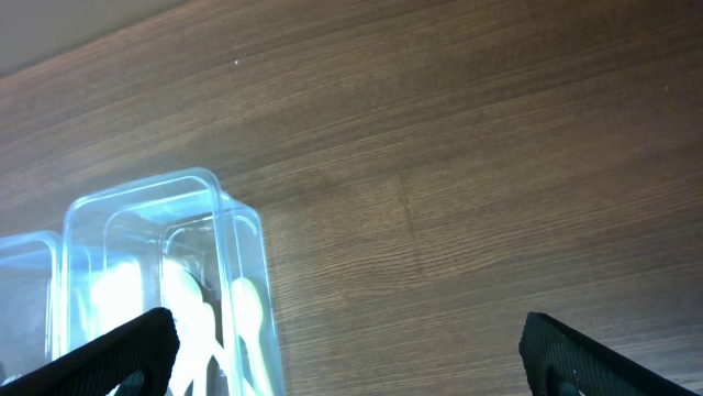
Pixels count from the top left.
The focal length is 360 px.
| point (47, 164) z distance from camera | 41.1 cm |
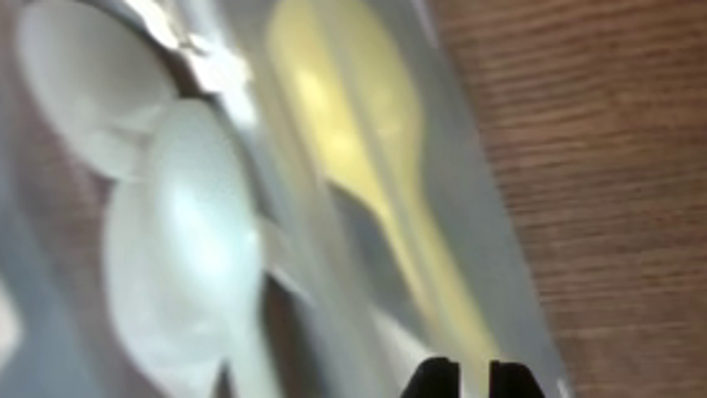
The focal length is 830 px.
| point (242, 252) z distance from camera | 21.3 cm |
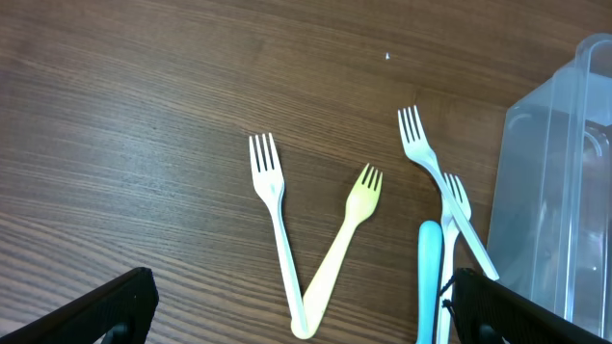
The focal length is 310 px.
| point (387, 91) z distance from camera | 31.6 cm |
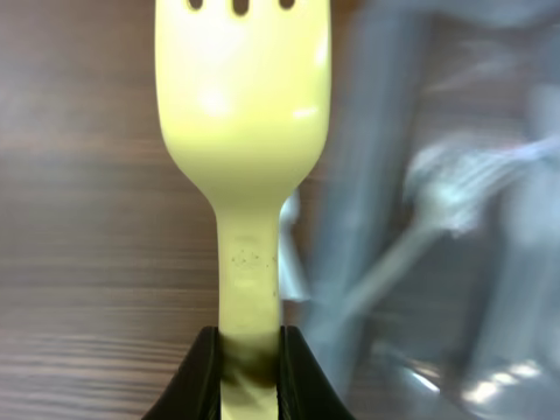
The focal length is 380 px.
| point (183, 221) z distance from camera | 24.5 cm |
